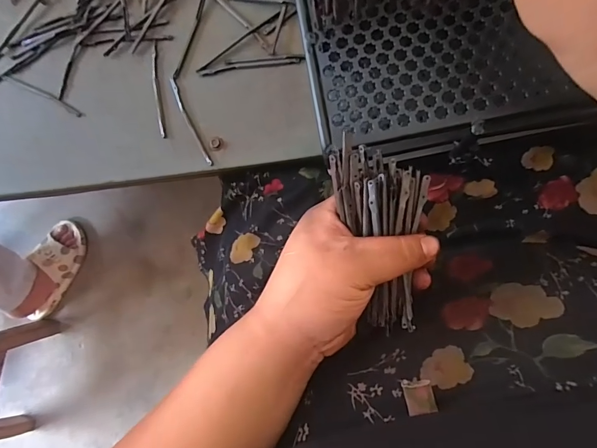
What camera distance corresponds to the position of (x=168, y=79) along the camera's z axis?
1.247 feet

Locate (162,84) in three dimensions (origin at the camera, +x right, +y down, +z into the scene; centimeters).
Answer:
(-13.3, -13.6, 38.0)

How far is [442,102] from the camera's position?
25.0cm

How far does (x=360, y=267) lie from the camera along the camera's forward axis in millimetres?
221

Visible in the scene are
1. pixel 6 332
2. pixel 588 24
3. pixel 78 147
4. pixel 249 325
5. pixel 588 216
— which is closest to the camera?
pixel 588 24

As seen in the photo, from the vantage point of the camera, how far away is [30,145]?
15.71 inches

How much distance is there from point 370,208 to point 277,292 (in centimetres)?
7.5

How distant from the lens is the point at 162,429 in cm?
23.7

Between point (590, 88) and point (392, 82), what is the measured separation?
10.7 cm

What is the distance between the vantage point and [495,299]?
0.837 ft

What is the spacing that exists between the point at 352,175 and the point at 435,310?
0.109 metres

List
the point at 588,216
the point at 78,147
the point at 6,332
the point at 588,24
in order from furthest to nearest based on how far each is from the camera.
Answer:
the point at 6,332
the point at 78,147
the point at 588,216
the point at 588,24

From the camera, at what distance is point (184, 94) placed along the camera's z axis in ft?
1.233

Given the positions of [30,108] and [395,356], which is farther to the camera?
[30,108]

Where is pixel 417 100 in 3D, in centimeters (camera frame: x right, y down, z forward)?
(7.7, -8.0, 25.2)

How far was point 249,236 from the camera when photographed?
1.236 feet

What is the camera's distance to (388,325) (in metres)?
0.252

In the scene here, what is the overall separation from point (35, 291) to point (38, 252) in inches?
3.46

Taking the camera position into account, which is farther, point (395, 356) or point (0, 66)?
point (0, 66)

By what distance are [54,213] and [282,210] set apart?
2.749 feet

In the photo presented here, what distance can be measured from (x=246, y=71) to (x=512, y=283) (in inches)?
11.35

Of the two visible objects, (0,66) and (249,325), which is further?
(0,66)

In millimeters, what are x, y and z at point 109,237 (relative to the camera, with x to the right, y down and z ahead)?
(-461, 33, 948)
